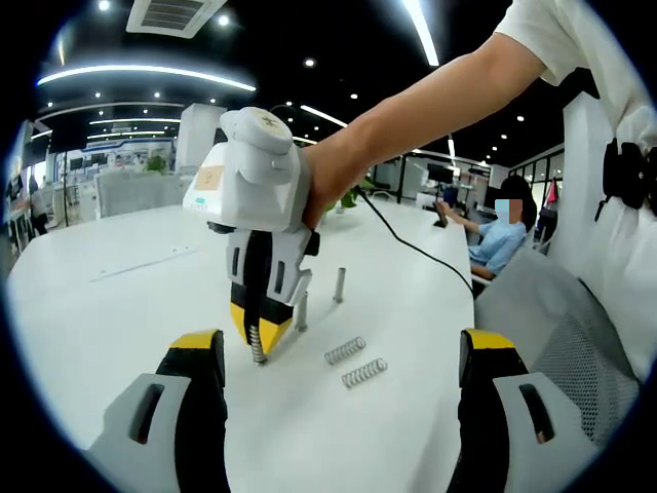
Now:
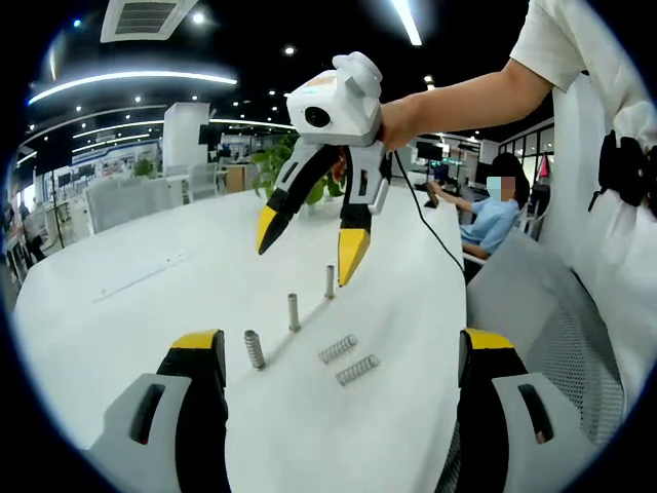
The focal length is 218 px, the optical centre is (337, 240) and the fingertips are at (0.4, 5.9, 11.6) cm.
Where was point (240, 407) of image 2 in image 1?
[238, 402]
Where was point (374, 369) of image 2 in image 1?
[381, 373]
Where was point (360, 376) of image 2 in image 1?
[367, 379]
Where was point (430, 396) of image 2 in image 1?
[433, 399]
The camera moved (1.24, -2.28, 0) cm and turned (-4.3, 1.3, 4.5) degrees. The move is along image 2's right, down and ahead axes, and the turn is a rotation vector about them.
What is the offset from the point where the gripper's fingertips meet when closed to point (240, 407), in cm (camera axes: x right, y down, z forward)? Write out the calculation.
Same point in image 1: (238, 402)
Lens distortion: too large to triangulate
Depth ≈ 15.7 cm
Right of the camera ≈ -9.9 cm
Down from the camera ≈ 17.2 cm
Offset = (right, down, depth) - fingertips = (-9.9, 17.2, 15.7) - (0.4, 5.9, 11.6) = (-10.3, 11.3, 4.1) cm
Is that point where the fingertips would close? no
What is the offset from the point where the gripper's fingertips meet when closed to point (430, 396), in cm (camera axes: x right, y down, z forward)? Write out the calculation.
Same point in image 1: (433, 399)
Lens distortion: noticeable, but triangulation still works here
Corrected for the turn = (433, 399) rotated by (4.3, -1.3, -4.5) degrees = (434, 367)
Parallax in y = 367 - 396 = -29 px
Pixels from centre = 367 - 240 = 127 px
Depth = (focal length × move down - pixels from centre × move ahead) / parallax = (218 × (-2.28) - 127 × 0) / (-29) = (-497.04 - 0) / (-29) = -497.04 / (-29) = 17.1 cm
Right of the camera ≈ 10.0 cm
Down from the camera ≈ 16.8 cm
Offset = (right, down, depth) - fingertips = (10.0, 16.8, 17.1) - (0.4, 5.9, 11.6) = (9.6, 10.9, 5.5) cm
Is that point where the fingertips would close? no
